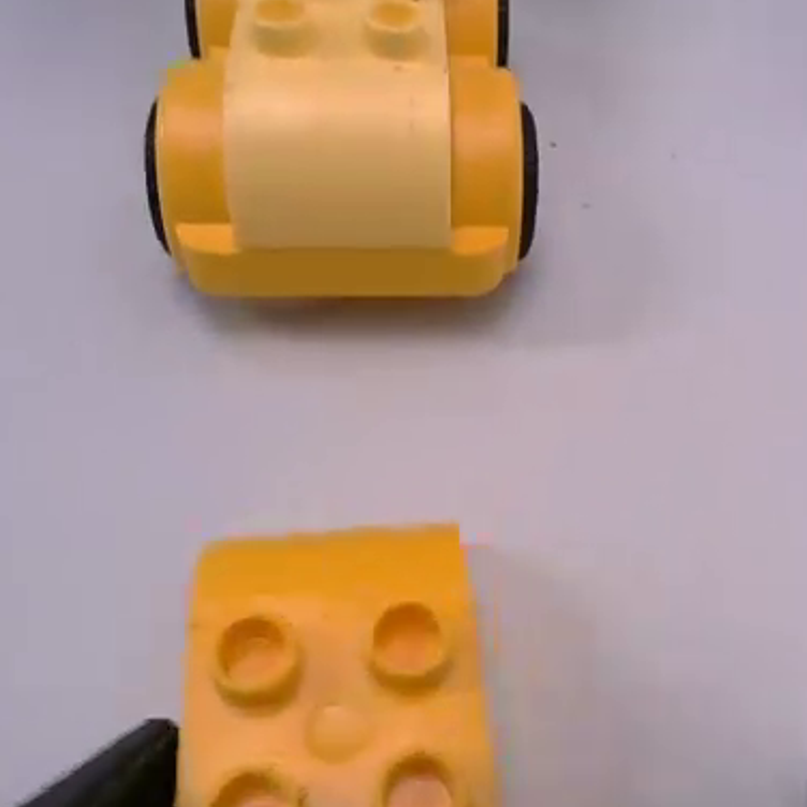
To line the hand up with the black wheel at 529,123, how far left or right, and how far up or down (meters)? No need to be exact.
0.00 m to the right and 0.06 m up
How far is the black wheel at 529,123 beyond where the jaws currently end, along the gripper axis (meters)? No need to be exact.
About 0.08 m
